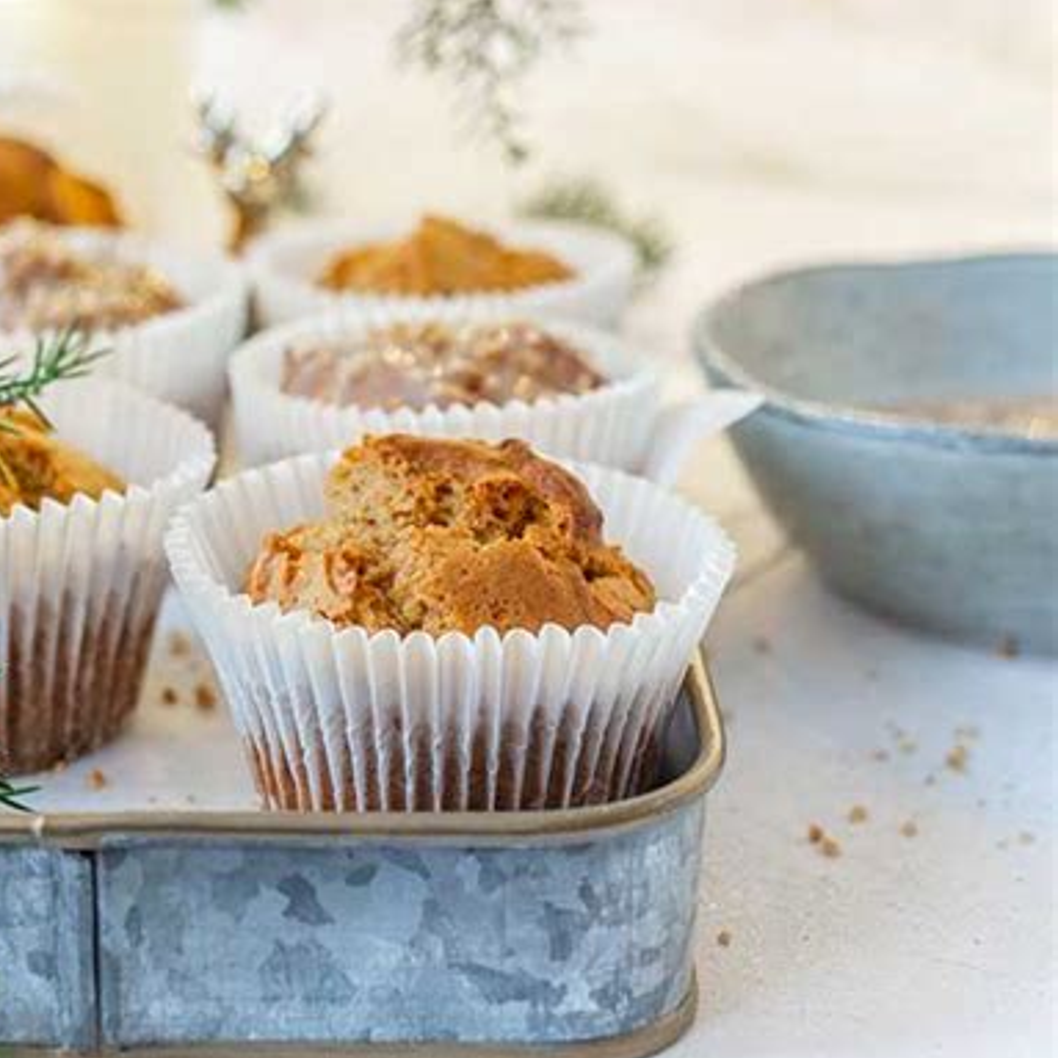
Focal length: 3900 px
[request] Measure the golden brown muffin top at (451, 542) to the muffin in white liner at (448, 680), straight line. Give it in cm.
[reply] 2.3 centimeters
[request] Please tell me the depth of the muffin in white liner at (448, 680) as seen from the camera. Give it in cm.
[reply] 52.1 centimeters
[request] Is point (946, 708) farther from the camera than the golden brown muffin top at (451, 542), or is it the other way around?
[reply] point (946, 708)
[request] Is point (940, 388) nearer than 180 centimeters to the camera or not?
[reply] yes
